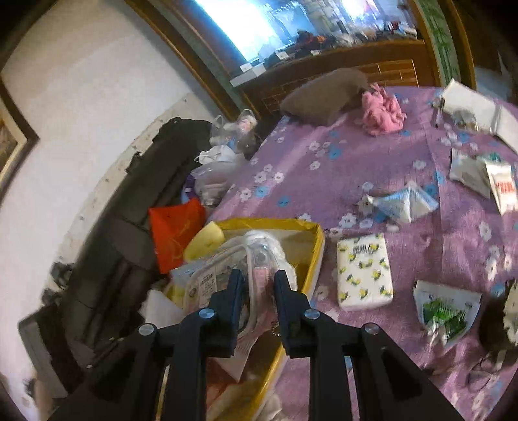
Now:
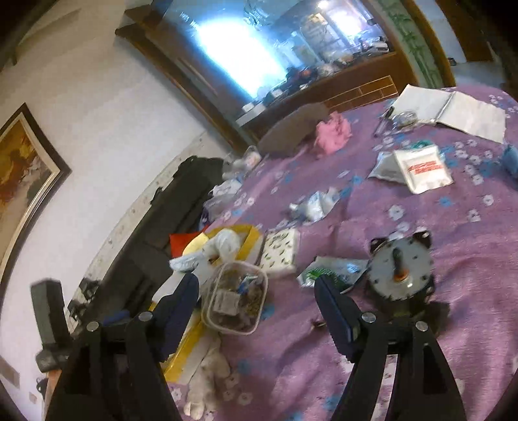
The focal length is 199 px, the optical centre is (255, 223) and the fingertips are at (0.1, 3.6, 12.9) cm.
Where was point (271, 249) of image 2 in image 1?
[355, 267]
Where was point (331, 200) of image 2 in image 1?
[424, 201]
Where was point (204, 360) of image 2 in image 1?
out of view
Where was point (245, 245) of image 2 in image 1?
[315, 258]
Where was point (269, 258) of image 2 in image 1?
[358, 284]
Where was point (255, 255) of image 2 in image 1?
[318, 269]
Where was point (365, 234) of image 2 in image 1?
[465, 254]
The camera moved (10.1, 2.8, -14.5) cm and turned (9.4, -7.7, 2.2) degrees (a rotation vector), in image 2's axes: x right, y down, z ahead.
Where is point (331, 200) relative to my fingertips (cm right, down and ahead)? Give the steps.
In image 1: (424, 201)
Lens distortion: too large to triangulate
Estimated depth ≈ 28.5 cm
Right of the camera ≈ 11.4 cm
Down from the camera ≈ -3.5 cm
From the fingertips = (right, down, depth) − fingertips = (11.4, -3.5, 28.5) − (0.1, 3.6, 12.9) = (11.3, -7.1, 15.6) cm
Between the fingers? no
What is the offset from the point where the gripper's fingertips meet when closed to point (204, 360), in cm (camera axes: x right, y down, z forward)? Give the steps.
In image 1: out of view, so can't triangulate
Estimated depth ≈ 22.9 cm
Right of the camera ≈ -7.4 cm
Down from the camera ≈ 19.7 cm
From the fingertips = (right, down, depth) − fingertips = (-7.4, 19.7, 22.9) − (0.1, 3.6, 12.9) = (-7.5, 16.1, 10.0) cm
Between the fingers? no
